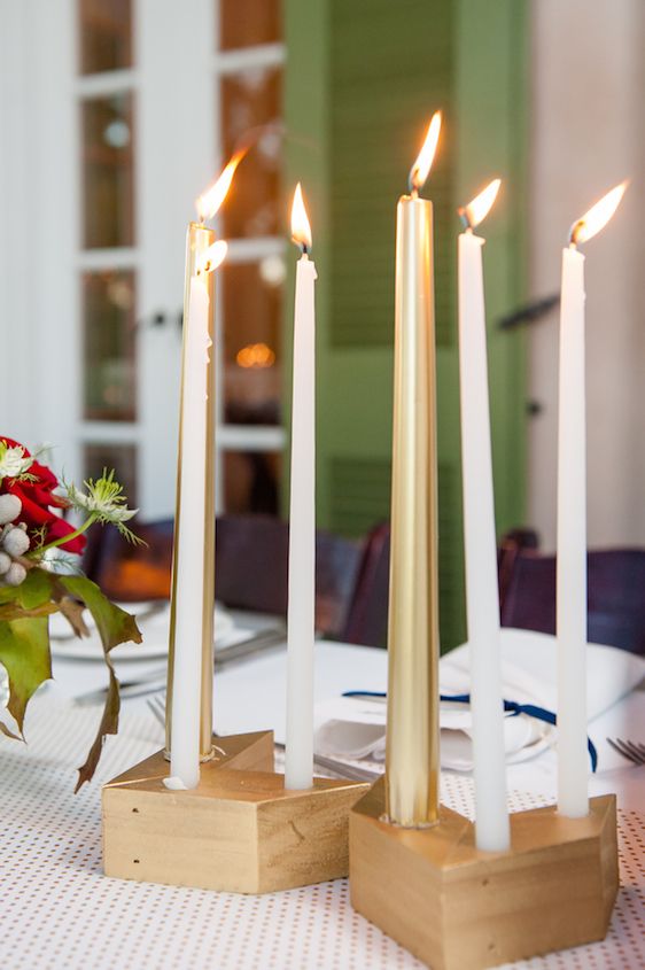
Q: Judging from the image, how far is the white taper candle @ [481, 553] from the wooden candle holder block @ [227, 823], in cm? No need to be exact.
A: ~18 cm
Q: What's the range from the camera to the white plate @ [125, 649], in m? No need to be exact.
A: Close to 1.23 m.
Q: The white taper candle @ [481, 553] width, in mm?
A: roughly 12 mm
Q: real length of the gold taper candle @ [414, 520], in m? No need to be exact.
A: It's about 0.31 m long.
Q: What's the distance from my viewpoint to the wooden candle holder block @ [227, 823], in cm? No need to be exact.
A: I'd say 73 cm.
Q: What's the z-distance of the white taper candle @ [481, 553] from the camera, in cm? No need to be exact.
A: 68 cm from the camera.
